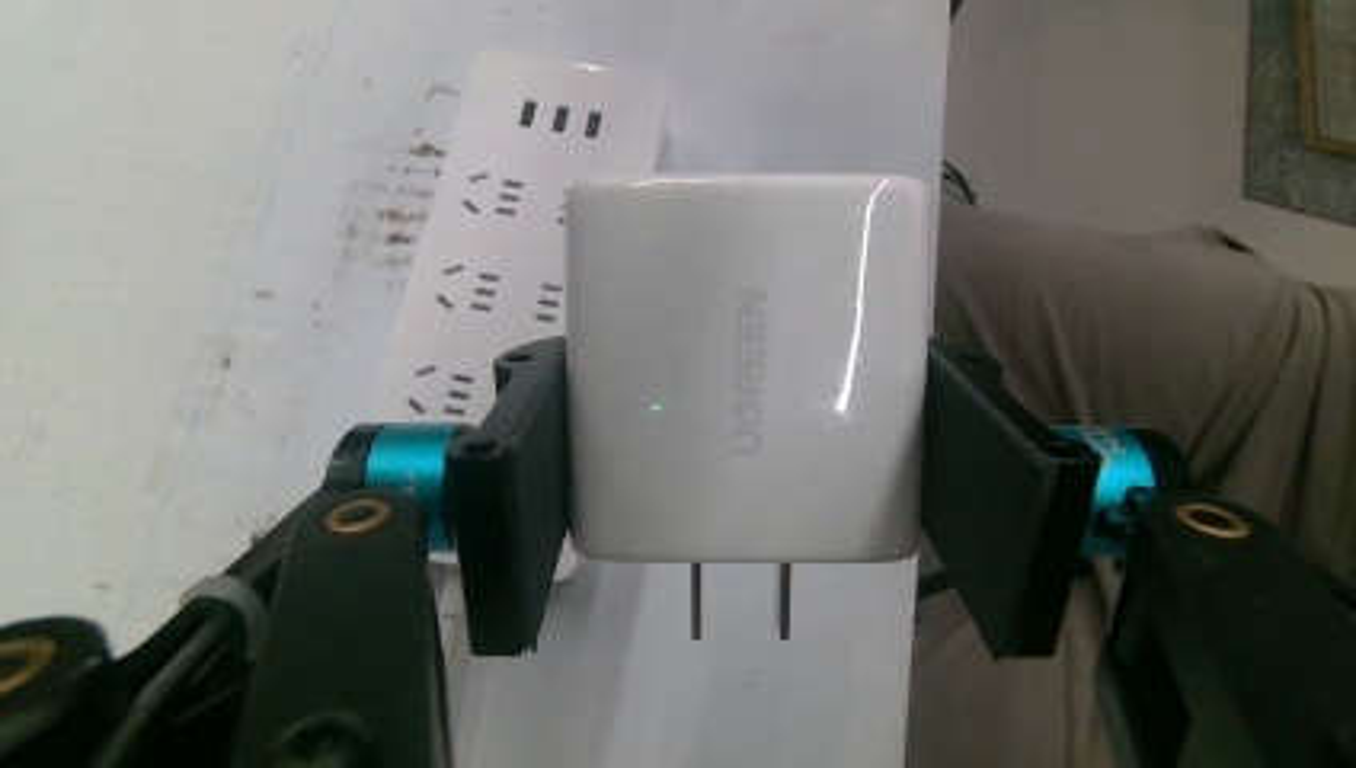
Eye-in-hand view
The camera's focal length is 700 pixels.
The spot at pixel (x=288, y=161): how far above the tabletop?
0.0 inches

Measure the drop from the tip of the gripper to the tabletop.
6.7 inches

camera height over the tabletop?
11.1 inches

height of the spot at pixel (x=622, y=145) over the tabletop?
1.1 inches

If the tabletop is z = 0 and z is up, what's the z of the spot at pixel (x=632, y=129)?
1.1 inches

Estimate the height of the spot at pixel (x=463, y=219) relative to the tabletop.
1.1 inches

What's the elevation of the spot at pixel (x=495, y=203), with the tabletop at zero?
1.1 inches

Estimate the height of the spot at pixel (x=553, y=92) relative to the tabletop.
1.1 inches

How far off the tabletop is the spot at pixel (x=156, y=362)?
0.0 inches

